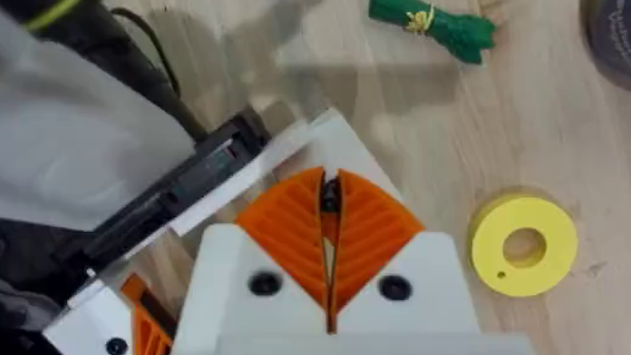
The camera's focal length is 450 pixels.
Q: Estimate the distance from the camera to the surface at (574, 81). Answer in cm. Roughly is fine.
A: 36 centimeters
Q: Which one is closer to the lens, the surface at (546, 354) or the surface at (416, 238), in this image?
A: The surface at (416, 238)
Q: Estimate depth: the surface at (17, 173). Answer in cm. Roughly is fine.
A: 13 centimeters
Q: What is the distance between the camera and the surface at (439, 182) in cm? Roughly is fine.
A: 38 centimeters
